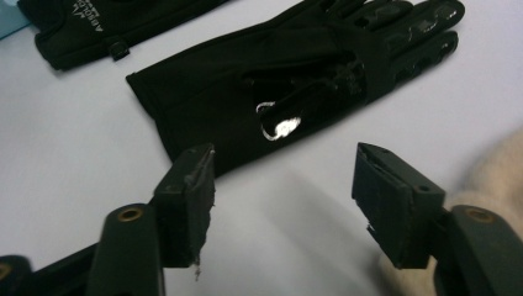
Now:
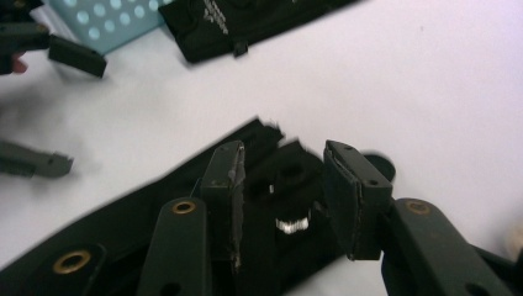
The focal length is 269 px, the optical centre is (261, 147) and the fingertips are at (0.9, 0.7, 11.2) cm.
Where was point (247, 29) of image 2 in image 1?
[127, 26]
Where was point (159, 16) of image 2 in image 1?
[22, 13]
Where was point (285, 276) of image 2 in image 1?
out of view
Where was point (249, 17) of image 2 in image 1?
[129, 11]
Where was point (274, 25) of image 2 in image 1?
[160, 19]
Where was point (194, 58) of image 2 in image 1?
[61, 64]
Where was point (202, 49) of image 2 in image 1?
[72, 53]
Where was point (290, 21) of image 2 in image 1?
[179, 14]
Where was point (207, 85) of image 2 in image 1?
[79, 96]
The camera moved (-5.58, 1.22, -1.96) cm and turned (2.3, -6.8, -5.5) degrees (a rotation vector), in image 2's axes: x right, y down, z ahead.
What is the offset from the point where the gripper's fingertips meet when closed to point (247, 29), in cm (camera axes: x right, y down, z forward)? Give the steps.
Same point in image 1: (127, 26)
Lens distortion: small
With the camera's turn undone = (127, 26) rotated by (-2.3, 6.8, 5.5) degrees = (177, 34)
Shift in x = 177 - 247 = -70 px
Pixels from centre = 177 - 261 = -84 px
Depth = (focal length × move right - pixels from centre × move ahead) / shift = (269 × (-5.58) - (-84) × (-1.96)) / (-70) = (-1501.02 - 164.64) / (-70) = -1665.66 / (-70) = 23.8 cm
Right of the camera = (x - centre x) × depth / focal length = (247 - 261) × 23.8 / 269 = -1.2 cm
Down from the camera = (y - centre y) × depth / focal length = (29 - 147) × 23.8 / 269 = -10.4 cm
From the fingertips = (right, down, depth) - fingertips = (-1.2, -10.4, 23.8) - (0.9, 0.7, 11.2) = (-2.1, -11.1, 12.6) cm
Between the fingers? no
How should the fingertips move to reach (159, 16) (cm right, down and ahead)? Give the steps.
Same point in image 1: (22, 13)
Lens distortion: small
With the camera's turn undone = (22, 13) rotated by (-2.3, 6.8, 5.5) degrees = (89, 19)
Shift in x = 89 - 159 = -70 px
Pixels from centre = 89 - 261 = -172 px
Depth = (focal length × move right - pixels from centre × move ahead) / shift = (269 × (-5.58) - (-172) × (-1.96)) / (-70) = (-1501.02 - 337.12) / (-70) = -1838.14 / (-70) = 26.3 cm
Right of the camera = (x - centre x) × depth / focal length = (159 - 261) × 26.3 / 269 = -10.0 cm
Down from the camera = (y - centre y) × depth / focal length = (16 - 147) × 26.3 / 269 = -12.8 cm
From the fingertips = (right, down, depth) - fingertips = (-10.0, -12.8, 26.3) - (0.9, 0.7, 11.2) = (-10.9, -13.5, 15.1) cm
Between the fingers? no
